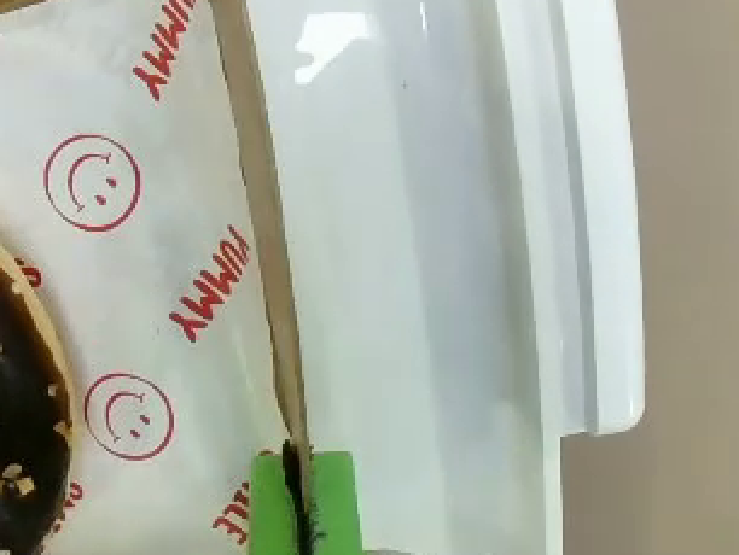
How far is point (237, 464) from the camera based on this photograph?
165 mm

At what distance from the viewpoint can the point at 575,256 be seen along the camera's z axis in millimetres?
143

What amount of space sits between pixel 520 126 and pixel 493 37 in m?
0.015

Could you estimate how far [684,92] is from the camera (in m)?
0.163

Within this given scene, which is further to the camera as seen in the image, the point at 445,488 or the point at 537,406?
the point at 445,488

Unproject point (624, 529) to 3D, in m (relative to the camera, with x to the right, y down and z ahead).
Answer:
(0.061, 0.058, 0.194)

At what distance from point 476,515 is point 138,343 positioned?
7.7 centimetres

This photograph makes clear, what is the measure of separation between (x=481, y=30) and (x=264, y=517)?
0.085 metres

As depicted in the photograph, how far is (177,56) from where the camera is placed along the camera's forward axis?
143mm

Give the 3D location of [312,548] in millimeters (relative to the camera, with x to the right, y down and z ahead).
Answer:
(-7, 39, 123)

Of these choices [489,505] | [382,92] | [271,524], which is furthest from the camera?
[489,505]

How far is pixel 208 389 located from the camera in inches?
6.32

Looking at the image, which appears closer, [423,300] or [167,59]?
[167,59]

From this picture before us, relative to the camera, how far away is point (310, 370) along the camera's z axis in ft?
0.542

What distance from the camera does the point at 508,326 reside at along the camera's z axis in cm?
15.8

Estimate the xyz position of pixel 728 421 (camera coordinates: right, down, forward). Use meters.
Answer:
(0.083, 0.032, 0.188)

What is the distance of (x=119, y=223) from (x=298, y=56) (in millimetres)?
43

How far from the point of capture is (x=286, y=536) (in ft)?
0.410

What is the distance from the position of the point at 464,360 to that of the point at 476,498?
3.1 cm

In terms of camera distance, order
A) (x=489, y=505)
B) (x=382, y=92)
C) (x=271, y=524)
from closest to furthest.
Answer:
(x=271, y=524) → (x=382, y=92) → (x=489, y=505)

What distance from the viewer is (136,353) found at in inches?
6.19

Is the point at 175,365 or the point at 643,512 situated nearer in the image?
the point at 175,365

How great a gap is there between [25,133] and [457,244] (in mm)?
80
